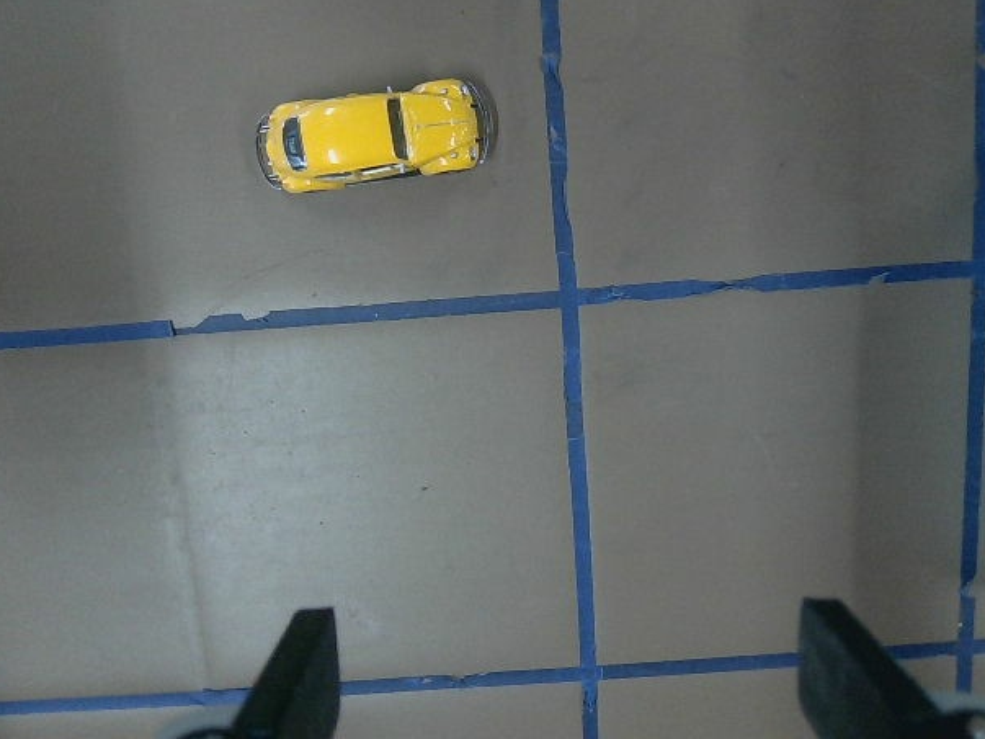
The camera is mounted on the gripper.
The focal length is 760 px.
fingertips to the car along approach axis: 25 centimeters
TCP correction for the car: Left 5 centimeters and up 15 centimeters
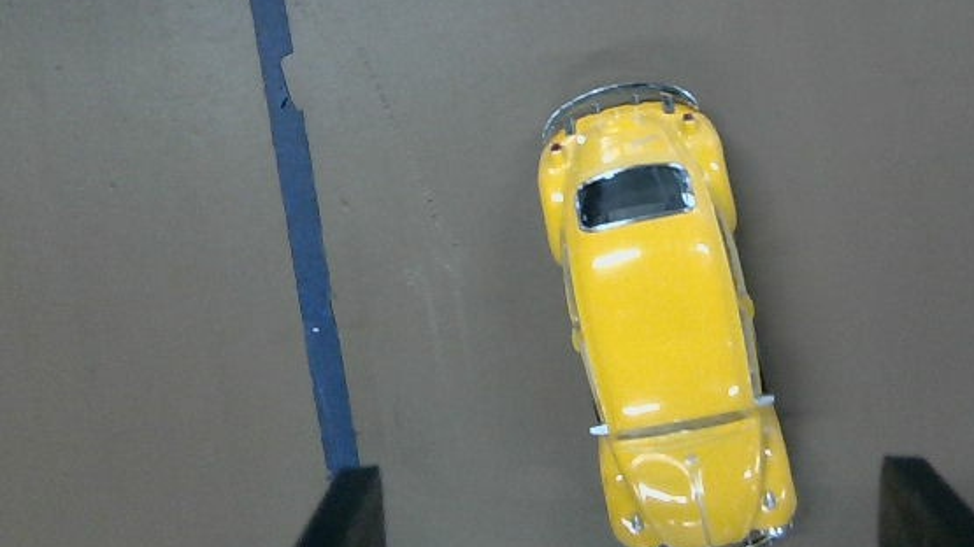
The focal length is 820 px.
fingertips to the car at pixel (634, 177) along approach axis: 4 centimeters
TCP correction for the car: Right 0 centimeters and up 6 centimeters
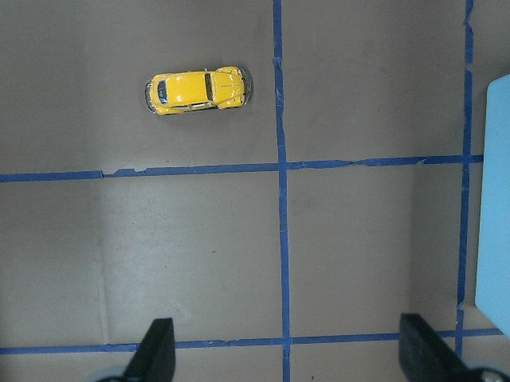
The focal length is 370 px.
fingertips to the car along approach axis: 28 centimeters
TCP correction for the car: Left 11 centimeters and up 14 centimeters
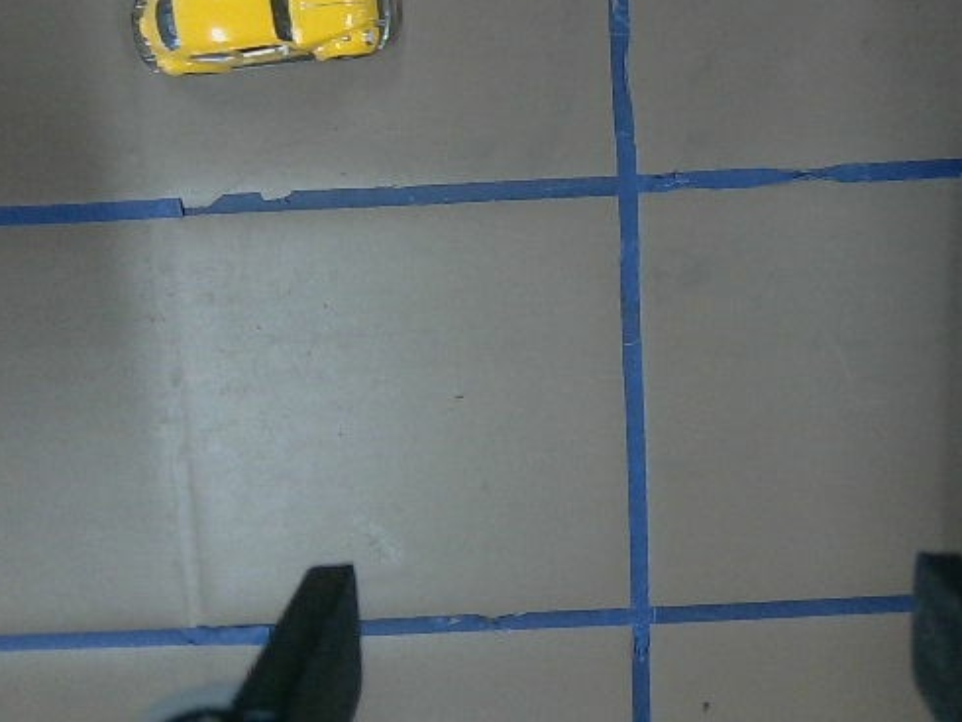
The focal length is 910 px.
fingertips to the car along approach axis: 29 centimeters
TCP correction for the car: Left 19 centimeters and up 14 centimeters
